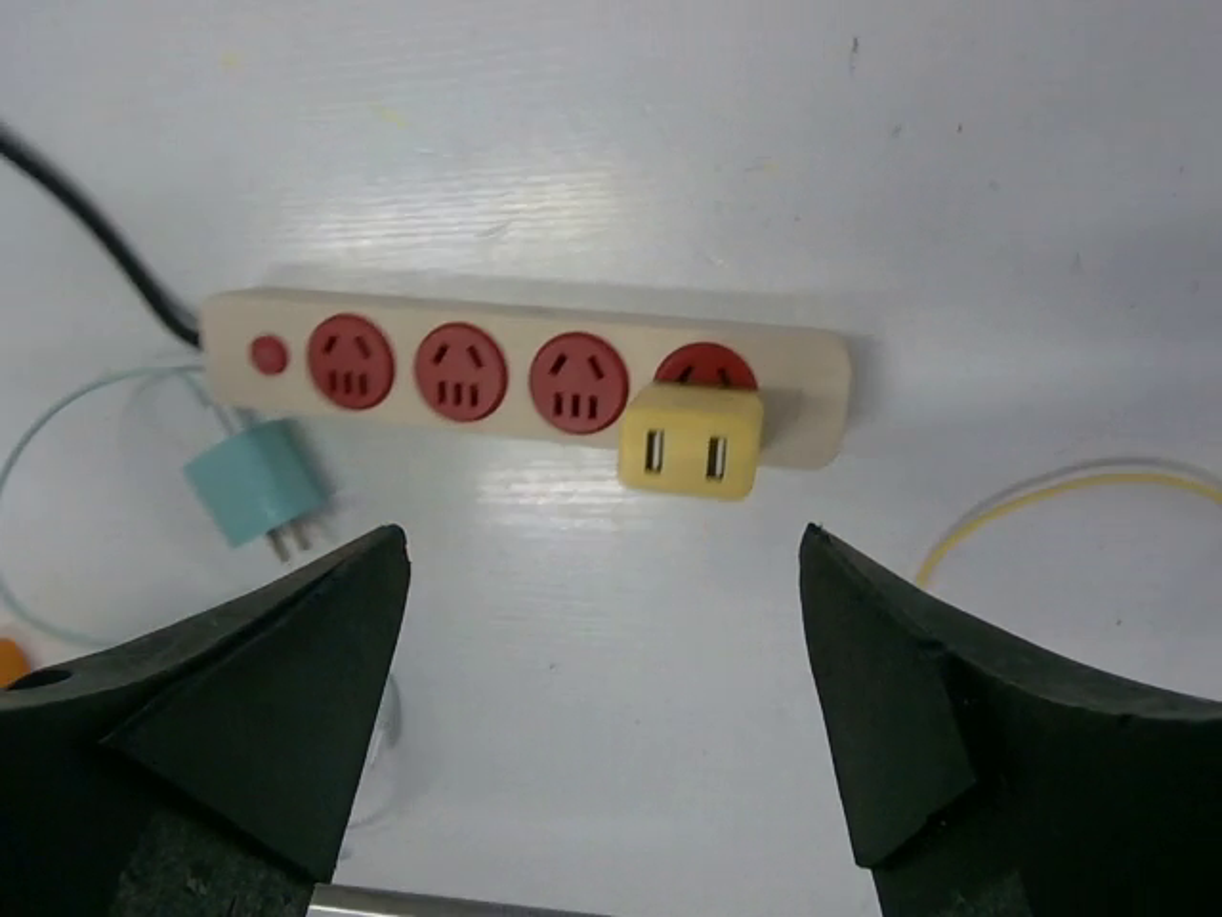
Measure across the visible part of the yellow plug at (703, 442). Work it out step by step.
Physical span ≈ 4.0 cm
Endpoints: (619, 434), (758, 448)
Span in the image = √((758 - 619)² + (448 - 434)²) = 140 px
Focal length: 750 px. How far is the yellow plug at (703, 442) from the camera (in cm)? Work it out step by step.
Depth = focal length × physical span / span in the image = 750 × 4.0 / 140 = 21.4 cm
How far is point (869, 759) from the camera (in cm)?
10.3
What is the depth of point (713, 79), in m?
0.257
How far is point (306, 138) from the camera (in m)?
0.294
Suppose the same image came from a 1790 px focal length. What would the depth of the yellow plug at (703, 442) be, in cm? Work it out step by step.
Depth = focal length × physical span / span in the image = 1790 × 4.0 / 140 = 51.1 cm
